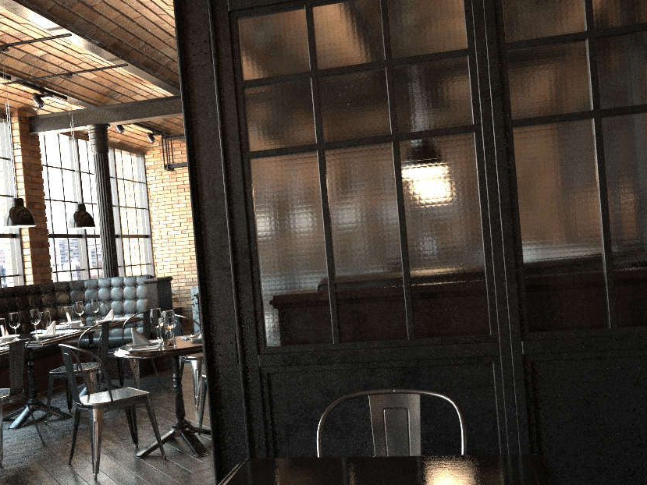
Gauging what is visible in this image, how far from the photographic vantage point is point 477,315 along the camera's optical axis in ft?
9.15

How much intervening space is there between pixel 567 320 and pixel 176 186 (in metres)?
11.2

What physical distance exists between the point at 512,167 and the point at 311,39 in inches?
38.3

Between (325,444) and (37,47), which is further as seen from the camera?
(37,47)

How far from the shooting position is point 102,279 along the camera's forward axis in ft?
28.6

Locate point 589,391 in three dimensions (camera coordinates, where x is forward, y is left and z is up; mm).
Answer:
(2712, -1031, -580)

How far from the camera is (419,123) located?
283 cm

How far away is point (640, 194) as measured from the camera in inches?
105

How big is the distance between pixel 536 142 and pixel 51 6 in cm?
461

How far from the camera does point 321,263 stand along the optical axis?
290 centimetres

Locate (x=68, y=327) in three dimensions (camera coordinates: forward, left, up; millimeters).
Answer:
(7033, 2637, -874)

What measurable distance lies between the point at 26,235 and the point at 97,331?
181cm

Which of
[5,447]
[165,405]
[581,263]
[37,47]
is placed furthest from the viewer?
[37,47]

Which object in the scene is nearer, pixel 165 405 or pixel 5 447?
pixel 5 447

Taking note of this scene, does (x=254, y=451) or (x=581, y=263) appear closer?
(x=581, y=263)

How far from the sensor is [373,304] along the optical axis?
2.87m

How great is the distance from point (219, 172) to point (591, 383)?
1732 millimetres

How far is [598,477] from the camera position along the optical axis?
2.71 metres

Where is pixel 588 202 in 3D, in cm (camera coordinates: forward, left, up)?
(271, -102, 15)

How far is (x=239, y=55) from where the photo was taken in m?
2.95

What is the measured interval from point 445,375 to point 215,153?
134 cm

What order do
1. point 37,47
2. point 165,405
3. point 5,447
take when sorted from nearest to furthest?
1. point 5,447
2. point 165,405
3. point 37,47

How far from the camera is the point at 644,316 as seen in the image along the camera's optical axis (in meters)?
2.68
